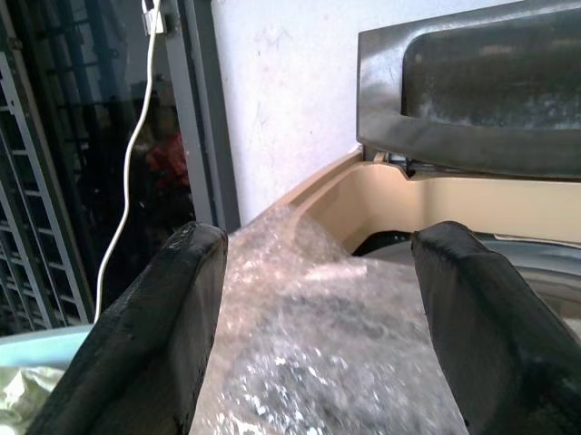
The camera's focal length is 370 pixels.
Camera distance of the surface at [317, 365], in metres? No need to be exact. It's 0.17 m away.
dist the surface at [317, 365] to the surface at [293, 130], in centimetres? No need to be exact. approx 57 cm
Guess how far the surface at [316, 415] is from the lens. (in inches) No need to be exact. It's about 6 in away.
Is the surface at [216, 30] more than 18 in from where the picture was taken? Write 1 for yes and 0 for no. 1
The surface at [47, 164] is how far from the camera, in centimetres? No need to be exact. 103 cm, roughly.
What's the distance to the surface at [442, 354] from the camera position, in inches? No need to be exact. That's 4 in.
